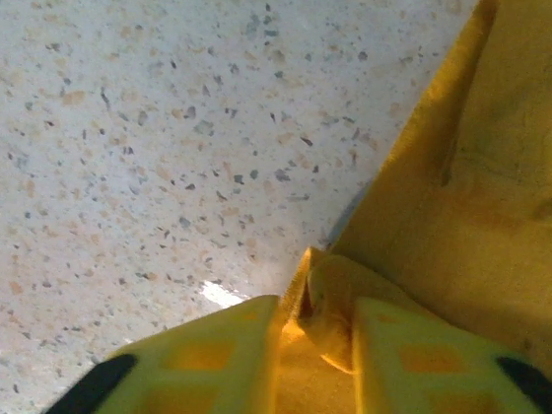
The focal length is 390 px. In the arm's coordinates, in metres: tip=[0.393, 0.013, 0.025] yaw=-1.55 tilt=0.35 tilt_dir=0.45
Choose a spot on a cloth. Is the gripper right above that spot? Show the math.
Cloth: pixel (488, 222)
Where the gripper would land: (314, 317)
Offset right in the picture ≈ 0.040 m
Offset up in the picture ≈ 0.024 m
Picture right, in the arm's axes = (cos(yaw), sin(yaw)) = (cos(-1.55), sin(-1.55)) = (0.021, -1.000)
Picture up, in the arm's axes = (-sin(yaw), cos(yaw)) = (1.000, 0.021)
Move = offset right × picture right + offset up × picture up = 0.040 × (0.021, -1.000) + 0.024 × (1.000, 0.021) = (0.025, -0.039) m
Target = tip + move = (0.393, 0.013) + (0.025, -0.039) = (0.418, -0.026) m
Length of the move = √(0.025² + (-0.039)²) = 0.046 m
Lined up (within 0.02 m)? 0.046 ≥ 0.02, so no
